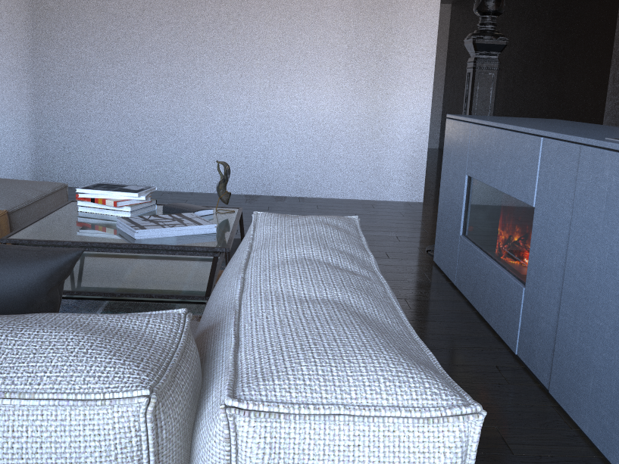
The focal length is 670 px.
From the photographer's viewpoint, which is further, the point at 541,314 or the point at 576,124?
the point at 576,124

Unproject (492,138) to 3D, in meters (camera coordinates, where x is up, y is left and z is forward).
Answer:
(0.40, -0.78, 2.87)

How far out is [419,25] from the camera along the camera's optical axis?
18.4ft

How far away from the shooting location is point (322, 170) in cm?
584

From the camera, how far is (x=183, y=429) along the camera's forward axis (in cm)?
73

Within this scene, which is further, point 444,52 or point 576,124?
point 444,52

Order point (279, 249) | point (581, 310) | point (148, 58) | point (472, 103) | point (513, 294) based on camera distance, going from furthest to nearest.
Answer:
point (148, 58), point (472, 103), point (513, 294), point (581, 310), point (279, 249)

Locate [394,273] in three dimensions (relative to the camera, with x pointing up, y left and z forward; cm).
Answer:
(-22, -45, 358)

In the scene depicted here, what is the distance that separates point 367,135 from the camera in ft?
19.0

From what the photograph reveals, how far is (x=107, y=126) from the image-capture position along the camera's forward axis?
568 cm

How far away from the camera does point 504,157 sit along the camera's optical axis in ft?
8.87

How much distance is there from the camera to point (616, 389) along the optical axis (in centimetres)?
178

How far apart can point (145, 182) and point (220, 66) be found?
3.90 ft

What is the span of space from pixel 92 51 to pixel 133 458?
213 inches

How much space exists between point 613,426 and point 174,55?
4.69 meters

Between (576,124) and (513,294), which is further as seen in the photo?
(576,124)

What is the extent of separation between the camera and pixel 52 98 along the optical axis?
5605 millimetres

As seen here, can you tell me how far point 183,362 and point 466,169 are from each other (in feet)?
8.72

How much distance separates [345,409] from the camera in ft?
2.16

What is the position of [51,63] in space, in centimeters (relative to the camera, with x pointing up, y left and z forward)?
(141, 215, 554)

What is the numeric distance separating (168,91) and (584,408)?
4.51 m

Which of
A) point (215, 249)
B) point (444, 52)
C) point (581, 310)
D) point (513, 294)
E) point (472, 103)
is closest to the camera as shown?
point (581, 310)

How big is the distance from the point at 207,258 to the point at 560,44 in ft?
17.4
